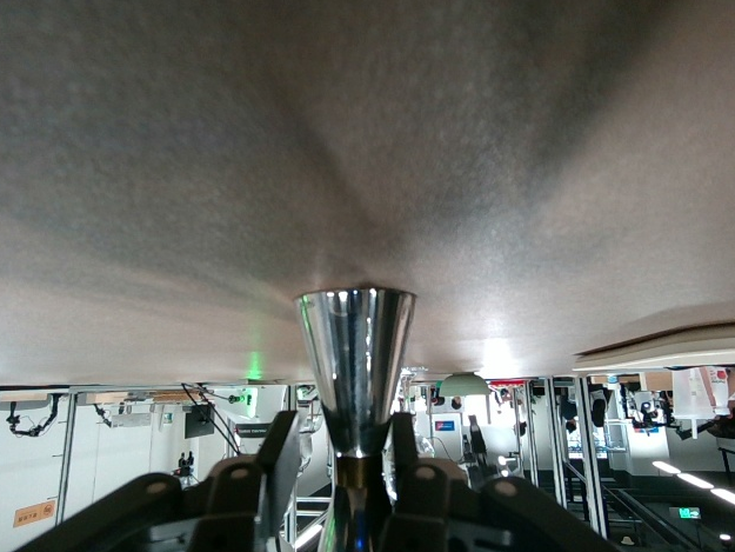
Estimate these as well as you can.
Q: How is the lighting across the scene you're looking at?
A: It's uneven, with a dim, shadowy surface up close and bright lights and glare in the background.
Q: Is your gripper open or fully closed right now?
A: It's partly open, with its fingers on either side of something between them.
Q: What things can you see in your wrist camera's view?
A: I can see my black gripper fingers, a shiny metal double-ended cup, a greyish tabletop, a pale object at its right edge, and an upside-down room with metal poles, lights and equipment.
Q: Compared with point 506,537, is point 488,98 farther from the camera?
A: no
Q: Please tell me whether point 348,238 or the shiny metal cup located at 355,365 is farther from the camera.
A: Depth comparison of point 348,238 and the shiny metal cup located at 355,365: the farther is the shiny metal cup located at 355,365.
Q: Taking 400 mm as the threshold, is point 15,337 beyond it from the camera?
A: no
